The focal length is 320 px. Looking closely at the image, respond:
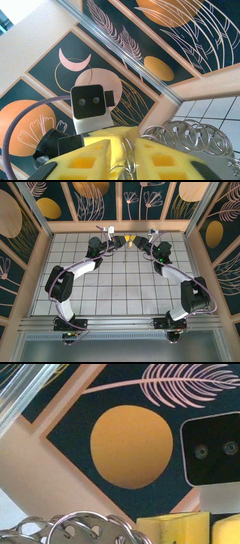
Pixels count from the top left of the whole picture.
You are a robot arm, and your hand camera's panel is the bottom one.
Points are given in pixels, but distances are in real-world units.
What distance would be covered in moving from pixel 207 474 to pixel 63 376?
0.57 meters

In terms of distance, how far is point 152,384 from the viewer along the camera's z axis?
25.89 inches

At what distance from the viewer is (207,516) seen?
0.16m

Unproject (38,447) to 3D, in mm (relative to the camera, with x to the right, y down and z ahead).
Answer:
(-176, -16, 740)

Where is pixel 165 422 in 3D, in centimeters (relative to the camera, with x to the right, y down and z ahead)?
(9.5, -6.5, 65.8)

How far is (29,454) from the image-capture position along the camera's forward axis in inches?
29.42

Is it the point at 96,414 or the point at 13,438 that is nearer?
the point at 96,414

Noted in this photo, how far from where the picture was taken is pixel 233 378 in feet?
2.00

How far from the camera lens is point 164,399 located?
0.65 meters

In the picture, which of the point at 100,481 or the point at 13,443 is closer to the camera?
the point at 100,481

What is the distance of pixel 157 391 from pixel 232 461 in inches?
19.30

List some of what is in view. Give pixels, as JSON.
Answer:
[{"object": "keyring", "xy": [84, 527]}]

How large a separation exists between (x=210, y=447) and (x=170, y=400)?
1.553 feet

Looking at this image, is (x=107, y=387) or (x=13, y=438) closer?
(x=107, y=387)

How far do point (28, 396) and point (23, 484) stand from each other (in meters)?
0.20

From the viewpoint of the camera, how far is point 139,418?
2.207 feet

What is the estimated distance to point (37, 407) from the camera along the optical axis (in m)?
0.73

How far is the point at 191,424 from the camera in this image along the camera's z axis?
19.8 centimetres
